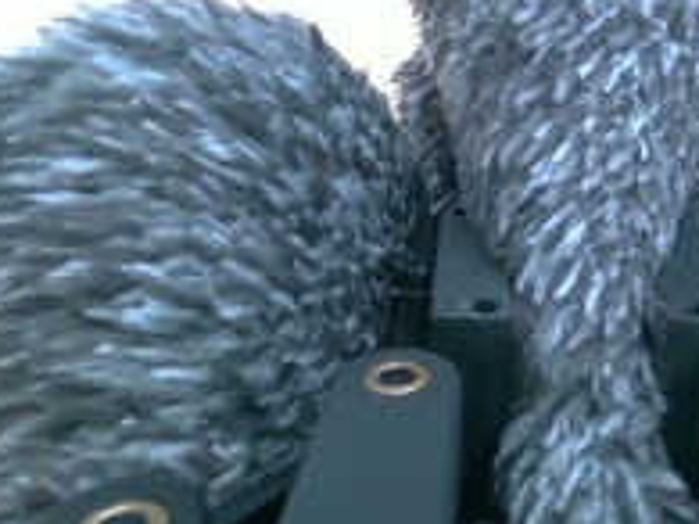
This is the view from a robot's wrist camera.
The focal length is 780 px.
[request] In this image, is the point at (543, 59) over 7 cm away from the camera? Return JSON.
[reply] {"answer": true}
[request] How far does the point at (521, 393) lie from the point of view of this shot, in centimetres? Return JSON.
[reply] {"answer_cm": 8.3}
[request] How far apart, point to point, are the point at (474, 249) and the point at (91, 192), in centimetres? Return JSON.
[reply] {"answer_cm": 4.5}
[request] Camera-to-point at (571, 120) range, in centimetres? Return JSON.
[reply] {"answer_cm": 9.0}
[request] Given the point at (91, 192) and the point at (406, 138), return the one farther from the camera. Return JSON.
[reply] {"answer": "point at (406, 138)"}
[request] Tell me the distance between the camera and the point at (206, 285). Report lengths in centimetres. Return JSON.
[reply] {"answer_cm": 9.6}
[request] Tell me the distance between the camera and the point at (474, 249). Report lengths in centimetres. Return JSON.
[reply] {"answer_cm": 9.5}
